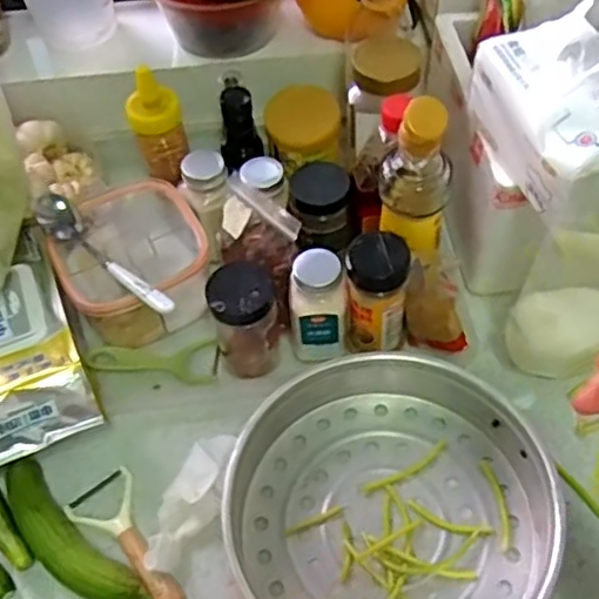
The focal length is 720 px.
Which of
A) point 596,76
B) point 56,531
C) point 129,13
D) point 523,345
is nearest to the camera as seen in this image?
point 596,76

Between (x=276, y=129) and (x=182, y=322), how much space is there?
216 millimetres

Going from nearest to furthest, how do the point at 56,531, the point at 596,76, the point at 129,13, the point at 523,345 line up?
the point at 596,76 < the point at 56,531 < the point at 523,345 < the point at 129,13

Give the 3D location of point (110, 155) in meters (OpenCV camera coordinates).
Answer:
(-0.222, -0.169, 0.859)

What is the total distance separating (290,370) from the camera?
0.700 m

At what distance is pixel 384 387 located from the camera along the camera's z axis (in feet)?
2.219

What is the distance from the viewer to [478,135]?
645 mm

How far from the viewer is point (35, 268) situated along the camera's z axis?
2.255ft

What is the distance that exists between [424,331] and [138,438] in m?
0.282

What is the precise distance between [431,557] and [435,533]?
2.0 centimetres

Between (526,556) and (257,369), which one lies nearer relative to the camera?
(526,556)

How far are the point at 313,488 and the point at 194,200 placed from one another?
0.299m

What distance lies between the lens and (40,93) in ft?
2.654

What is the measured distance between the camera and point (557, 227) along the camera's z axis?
555 mm

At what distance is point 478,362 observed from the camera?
2.313ft

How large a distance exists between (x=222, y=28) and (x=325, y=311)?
362 mm

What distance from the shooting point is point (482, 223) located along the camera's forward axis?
68.9cm

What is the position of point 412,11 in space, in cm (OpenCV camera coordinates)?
(13.4, -34.0, 85.5)

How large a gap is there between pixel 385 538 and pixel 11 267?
1.339 feet

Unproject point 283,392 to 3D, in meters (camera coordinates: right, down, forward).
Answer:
(-0.013, 0.079, 0.613)

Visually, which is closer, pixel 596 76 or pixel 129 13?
pixel 596 76

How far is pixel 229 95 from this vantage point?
698mm

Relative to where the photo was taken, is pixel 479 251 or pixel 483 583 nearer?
pixel 483 583
